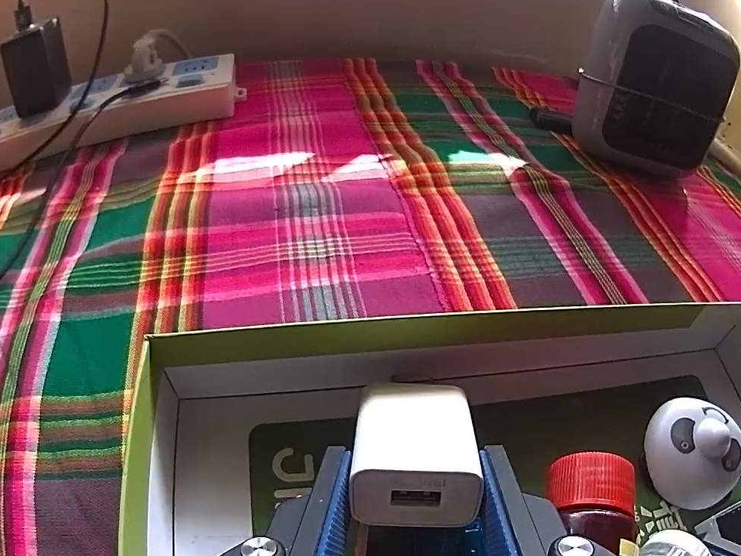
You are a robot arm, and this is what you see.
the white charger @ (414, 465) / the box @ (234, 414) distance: 7.0 cm.
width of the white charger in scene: 3.1 cm.
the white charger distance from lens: 10.8 cm.
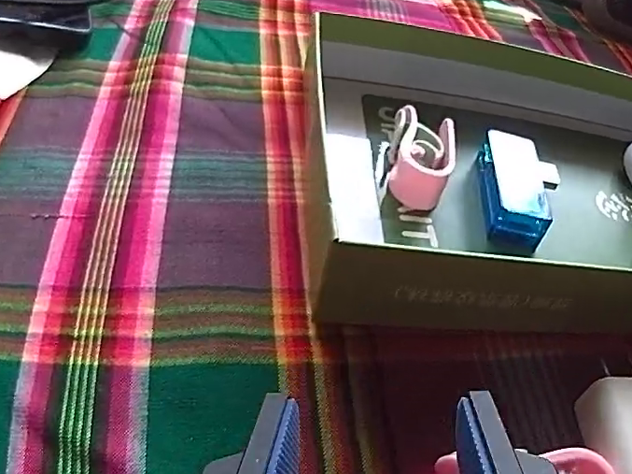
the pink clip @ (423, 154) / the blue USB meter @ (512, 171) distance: 3.8 cm.
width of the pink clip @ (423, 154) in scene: 2.5 cm.
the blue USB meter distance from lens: 22.4 cm.
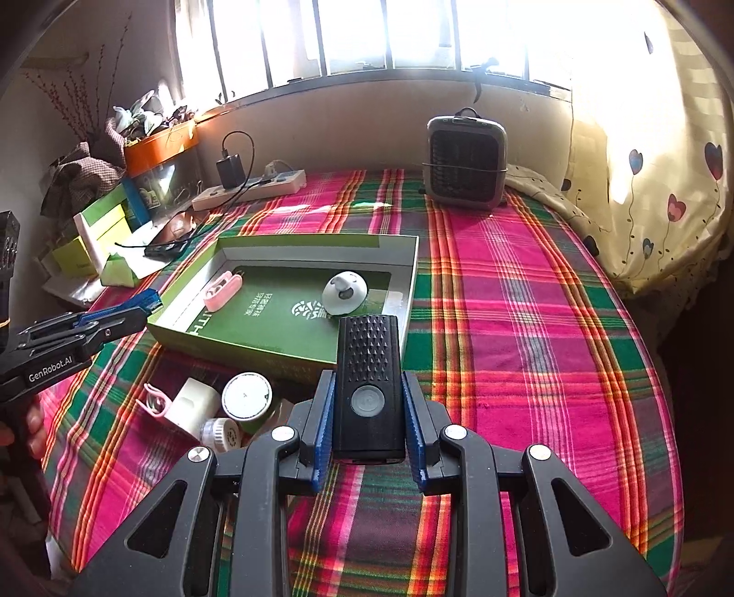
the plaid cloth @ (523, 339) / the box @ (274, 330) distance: 21.0 cm.
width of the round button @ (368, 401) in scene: 1.3 cm.
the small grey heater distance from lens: 33.6 cm.
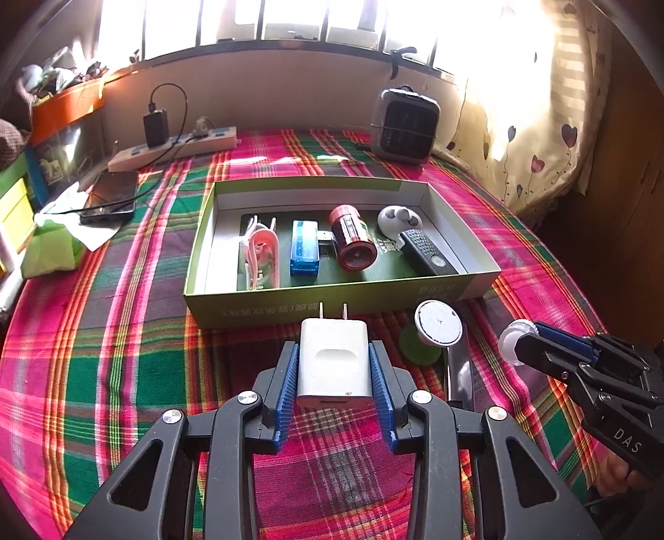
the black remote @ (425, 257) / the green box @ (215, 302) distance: 15.9 cm.
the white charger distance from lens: 10.3 cm.
